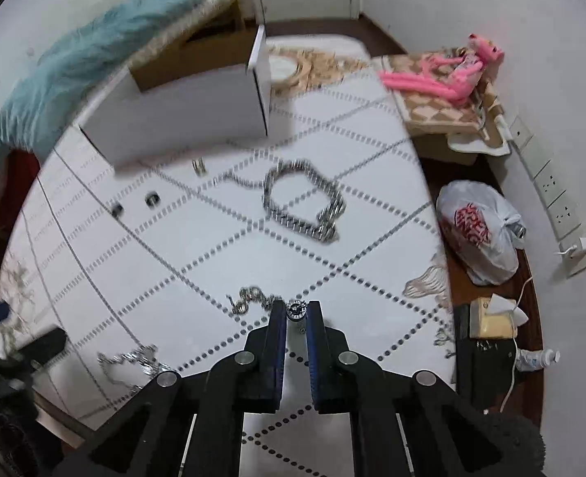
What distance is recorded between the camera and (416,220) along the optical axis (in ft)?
0.52

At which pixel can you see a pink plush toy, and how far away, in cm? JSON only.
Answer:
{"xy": [441, 76], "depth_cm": 62.0}

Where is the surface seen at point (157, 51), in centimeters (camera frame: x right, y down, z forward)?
(-15.7, -21.7, 20.2)

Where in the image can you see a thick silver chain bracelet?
(303, 203)

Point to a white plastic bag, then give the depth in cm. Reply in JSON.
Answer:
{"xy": [478, 232], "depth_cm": 43.2}

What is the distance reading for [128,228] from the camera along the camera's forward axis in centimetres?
18.0

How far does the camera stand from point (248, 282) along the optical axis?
15.0 cm

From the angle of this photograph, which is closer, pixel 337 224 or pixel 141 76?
pixel 337 224

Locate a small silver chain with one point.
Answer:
[252,296]

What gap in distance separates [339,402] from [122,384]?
15.4 cm

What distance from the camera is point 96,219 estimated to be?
189 mm

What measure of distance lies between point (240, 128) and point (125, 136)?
112 mm

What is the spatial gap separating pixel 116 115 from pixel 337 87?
223 millimetres

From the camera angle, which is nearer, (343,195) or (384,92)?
(343,195)

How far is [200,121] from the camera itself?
0.611 ft

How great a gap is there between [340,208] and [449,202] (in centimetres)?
52.5

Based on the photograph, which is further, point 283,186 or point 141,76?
point 141,76

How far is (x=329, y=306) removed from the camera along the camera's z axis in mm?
139

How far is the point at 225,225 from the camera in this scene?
0.557ft

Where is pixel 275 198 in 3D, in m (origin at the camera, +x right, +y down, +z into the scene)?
(-0.013, -0.028, 0.176)

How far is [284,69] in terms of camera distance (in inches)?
10.63
